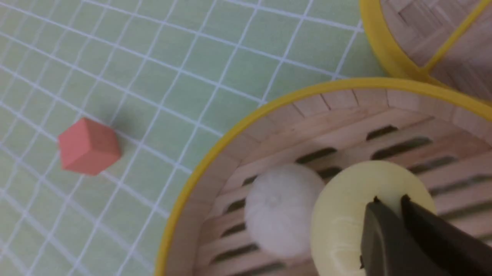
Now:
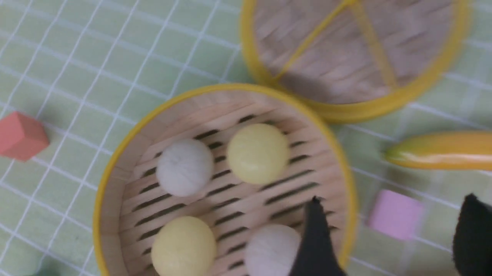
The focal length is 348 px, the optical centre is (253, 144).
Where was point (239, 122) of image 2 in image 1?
[369, 137]
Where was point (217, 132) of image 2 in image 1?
[334, 151]
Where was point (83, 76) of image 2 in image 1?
[161, 76]
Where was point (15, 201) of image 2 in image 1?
[82, 224]
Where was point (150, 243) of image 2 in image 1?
out of view
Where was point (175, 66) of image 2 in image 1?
[271, 60]
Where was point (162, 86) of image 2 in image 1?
[254, 87]
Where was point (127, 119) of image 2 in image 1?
[210, 129]
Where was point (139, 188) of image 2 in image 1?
[222, 228]
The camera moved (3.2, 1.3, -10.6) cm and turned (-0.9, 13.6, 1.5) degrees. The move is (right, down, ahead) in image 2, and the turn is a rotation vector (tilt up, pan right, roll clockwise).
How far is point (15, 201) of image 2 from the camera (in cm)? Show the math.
Match in image 1: (82, 224)
Lens distortion: small
Without the rotation = (82, 224) rotated by (0.9, -13.6, -1.5) degrees = (-33, 237)
Disparity in x = -33 - 15 = -48 px
Pixels from centre = -33 - 253 = -286 px
Depth = (focal length * move right - pixels from centre * move ahead) / disparity = (348 * 3.2 - (-286) * (-10.6)) / (-48) = (1113.6 - 3031.6) / (-48) = -1918 / (-48) = 40.0 cm
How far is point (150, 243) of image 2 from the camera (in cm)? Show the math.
Match in image 1: out of view, so can't triangulate
Depth by eye: about 32.4 cm
